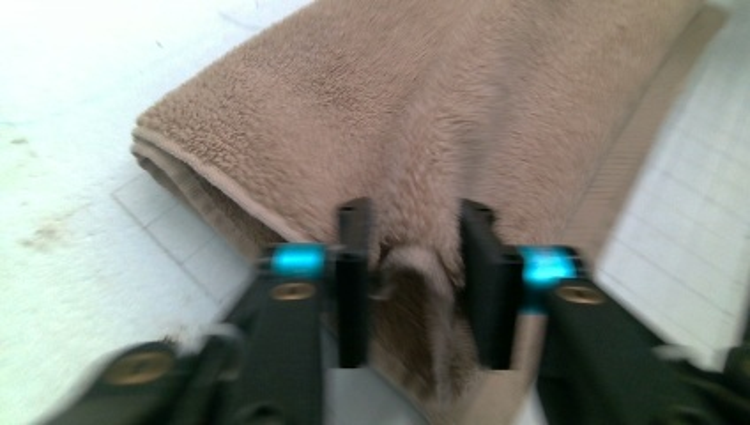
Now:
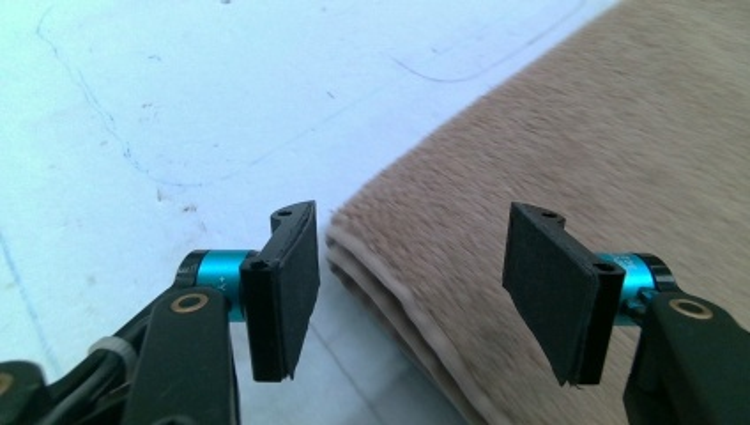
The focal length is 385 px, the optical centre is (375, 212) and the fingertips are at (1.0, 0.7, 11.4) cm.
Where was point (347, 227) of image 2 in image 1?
[148, 125]
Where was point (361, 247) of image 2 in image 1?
[159, 137]
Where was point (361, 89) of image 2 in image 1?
[188, 38]
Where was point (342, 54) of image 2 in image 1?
[173, 11]
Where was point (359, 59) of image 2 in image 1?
[190, 15]
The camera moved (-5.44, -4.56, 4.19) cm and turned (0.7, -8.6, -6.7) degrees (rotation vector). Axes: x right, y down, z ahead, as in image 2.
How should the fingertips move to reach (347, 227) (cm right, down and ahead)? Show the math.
Match in image 1: (148, 125)
Lens distortion: small
With the camera's turn undone = (148, 125) rotated by (-0.7, 8.6, 6.7) degrees = (231, 115)
Disparity in x = 231 - 347 = -116 px
Pixels from centre = 231 - 375 = -144 px
Depth = (focal length · move right - pixels from centre · move ahead) / disparity = (385 · (-5.44) - (-144) · 4.19) / (-116) = (-2094.4 - (-603.36)) / (-116) = -1491.04 / (-116) = 12.9 cm
Right of the camera = (x - centre x) · depth / focal length = (347 - 375) · 12.9 / 385 = -0.9 cm
Down from the camera = (y - centre y) · depth / focal length = (227 - 212) · 12.9 / 385 = 0.5 cm
Offset = (right, down, depth) - fingertips = (-0.9, 0.5, 12.9) - (1.0, 0.7, 11.4) = (-1.9, -0.2, 1.5) cm
Is that point where the fingertips would close? maybe
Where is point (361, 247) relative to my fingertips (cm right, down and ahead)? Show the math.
Match in image 1: (159, 137)
Lens distortion: small
With the camera's turn undone = (159, 137) rotated by (-0.7, 8.6, 6.7) degrees = (239, 127)
Disparity in x = 239 - 361 = -122 px
Pixels from centre = 239 - 375 = -136 px
Depth = (focal length · move right - pixels from centre · move ahead) / disparity = (385 · (-5.44) - (-136) · 4.19) / (-122) = (-2094.4 - (-569.84)) / (-122) = -1524.56 / (-122) = 12.5 cm
Right of the camera = (x - centre x) · depth / focal length = (361 - 375) · 12.5 / 385 = -0.5 cm
Down from the camera = (y - centre y) · depth / focal length = (247 - 212) · 12.5 / 385 = 1.1 cm
Offset = (right, down, depth) - fingertips = (-0.5, 1.1, 12.5) - (1.0, 0.7, 11.4) = (-1.5, 0.4, 1.1) cm
Is that point where the fingertips would close? maybe
